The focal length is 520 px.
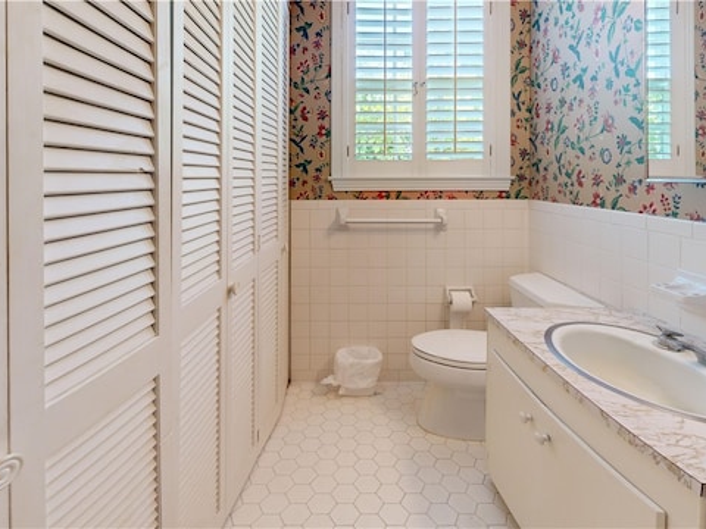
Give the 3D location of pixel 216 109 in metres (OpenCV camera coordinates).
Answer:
(-0.38, -0.43, 1.45)

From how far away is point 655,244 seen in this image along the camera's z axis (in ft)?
5.78

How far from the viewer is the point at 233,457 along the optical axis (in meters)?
1.69

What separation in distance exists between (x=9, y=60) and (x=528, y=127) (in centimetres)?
274

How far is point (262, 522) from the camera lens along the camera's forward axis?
174 cm

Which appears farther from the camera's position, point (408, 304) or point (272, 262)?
point (408, 304)

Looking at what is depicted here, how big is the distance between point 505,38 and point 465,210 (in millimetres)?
961

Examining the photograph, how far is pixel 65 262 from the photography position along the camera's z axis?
0.76 m

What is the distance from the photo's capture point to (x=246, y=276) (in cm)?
182

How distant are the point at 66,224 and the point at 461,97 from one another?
249 cm

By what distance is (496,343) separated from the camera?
1.74 meters

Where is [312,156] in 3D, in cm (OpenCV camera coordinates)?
(-23, -61, 291)

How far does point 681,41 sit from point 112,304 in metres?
1.78

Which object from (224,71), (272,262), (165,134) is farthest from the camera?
(272,262)

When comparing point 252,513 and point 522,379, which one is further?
point 252,513

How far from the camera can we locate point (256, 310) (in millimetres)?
2003

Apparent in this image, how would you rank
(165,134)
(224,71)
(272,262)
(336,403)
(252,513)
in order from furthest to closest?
1. (336,403)
2. (272,262)
3. (252,513)
4. (224,71)
5. (165,134)

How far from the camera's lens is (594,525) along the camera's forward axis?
109cm

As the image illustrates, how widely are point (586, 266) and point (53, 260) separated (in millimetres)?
2082

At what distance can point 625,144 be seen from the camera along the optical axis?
6.55 ft

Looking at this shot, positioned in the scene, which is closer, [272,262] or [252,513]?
[252,513]

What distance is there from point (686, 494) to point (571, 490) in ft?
1.37

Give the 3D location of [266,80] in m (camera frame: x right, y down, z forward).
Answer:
(-0.35, -0.75, 2.12)
